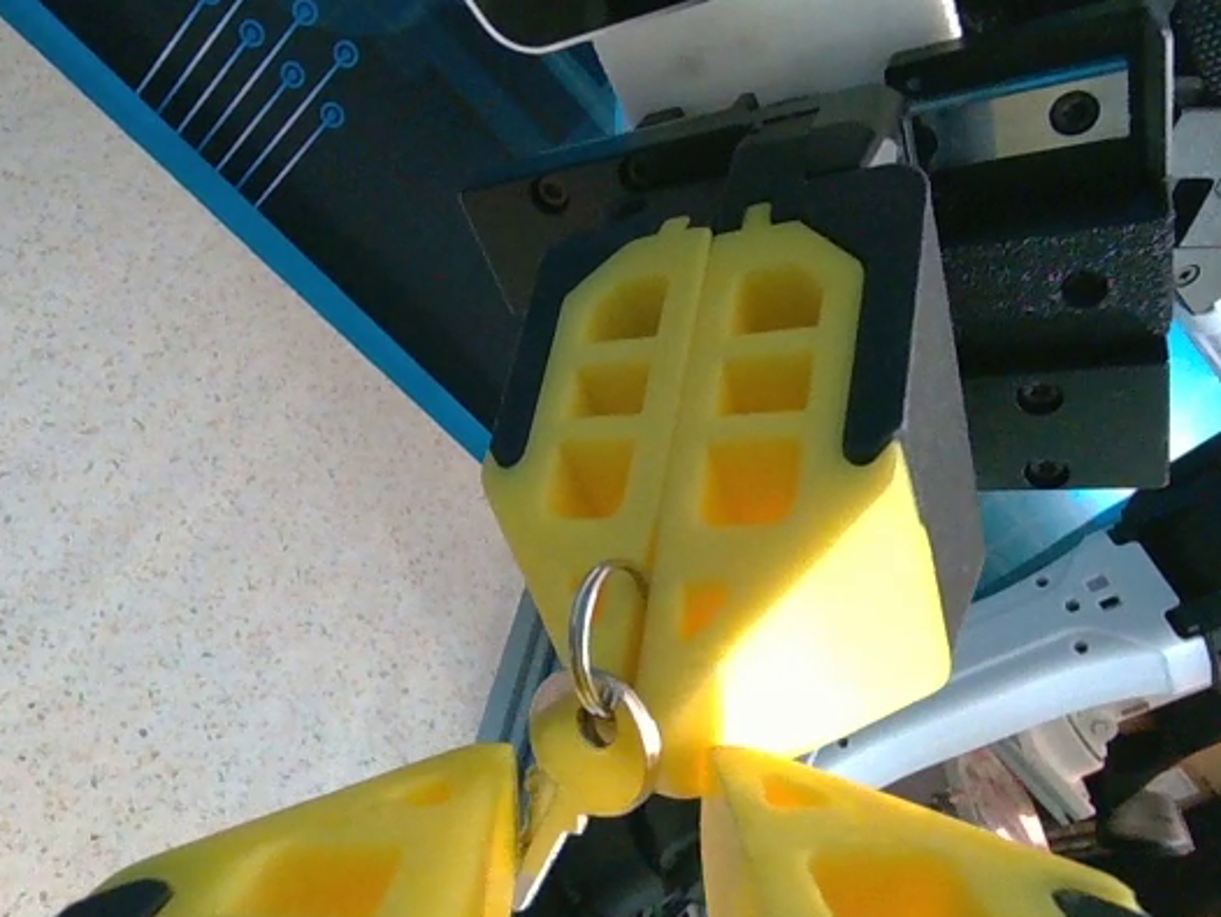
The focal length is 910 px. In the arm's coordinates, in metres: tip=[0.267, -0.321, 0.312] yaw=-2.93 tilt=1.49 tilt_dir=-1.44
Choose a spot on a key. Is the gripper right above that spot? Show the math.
Key: pixel (602, 769)
Spot straight below the gripper: (608, 790)
Offset right in the image ~ -0.006 m
Offset up in the image ~ -0.002 m
Image right, in the arm's axes = (cos(yaw), sin(yaw)) = (cos(-2.93), sin(-2.93)) = (-0.978, -0.210)
Image up, in the arm's axes = (-sin(yaw), cos(yaw)) = (0.210, -0.978)
Move = offset right * image right + offset up * image up = -0.006 * (-0.978, -0.210) + (-0.002) * (0.210, -0.978) = (0.005, 0.003) m
Target = tip + move = (0.267, -0.321) + (0.005, 0.003) = (0.272, -0.318) m
Distance to move = sqrt(0.005**2 + 0.003**2) = 0.006 m
Lined up (within 0.02 m)? 0.006 < 0.02, so yes
